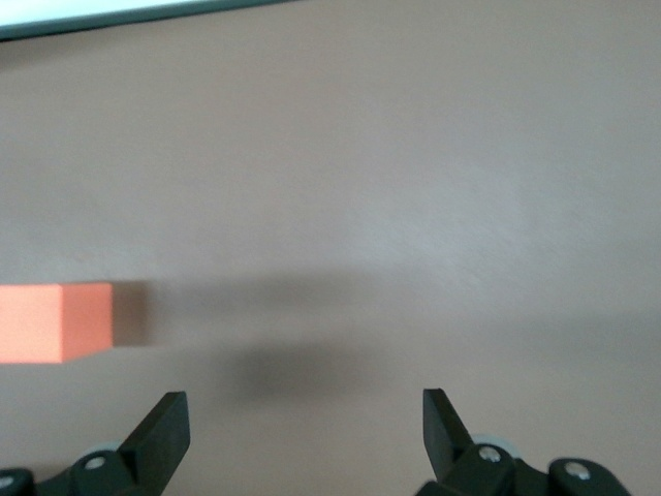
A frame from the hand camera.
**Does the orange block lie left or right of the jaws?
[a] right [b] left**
[b]

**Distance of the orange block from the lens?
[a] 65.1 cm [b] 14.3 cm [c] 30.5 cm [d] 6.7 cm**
[c]

